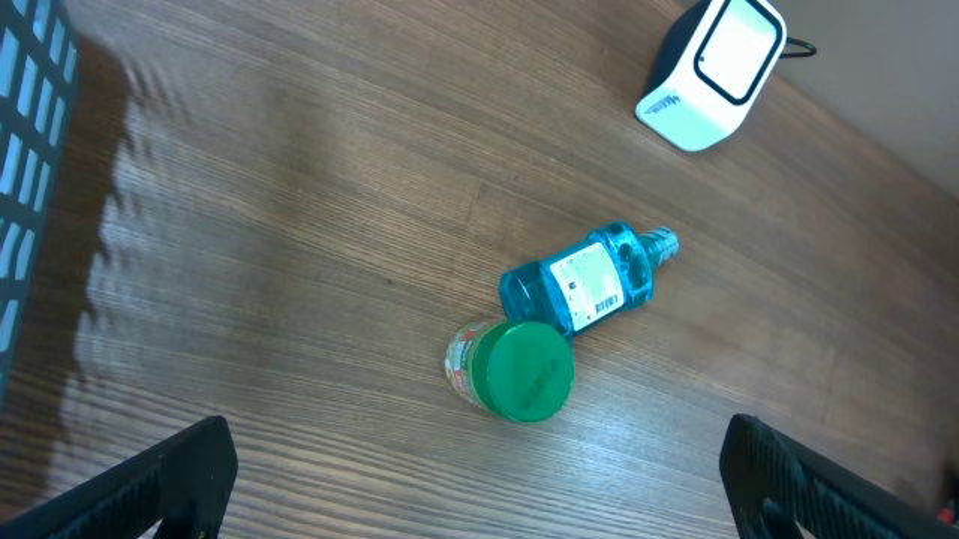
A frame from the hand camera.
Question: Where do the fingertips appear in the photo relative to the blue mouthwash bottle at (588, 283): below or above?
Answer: Below

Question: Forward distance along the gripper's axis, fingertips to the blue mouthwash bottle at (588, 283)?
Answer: 0.281 m

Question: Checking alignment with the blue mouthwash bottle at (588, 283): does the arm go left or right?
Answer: Right

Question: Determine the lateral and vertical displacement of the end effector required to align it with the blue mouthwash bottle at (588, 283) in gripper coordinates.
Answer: Right 0.088 m, down 0.112 m

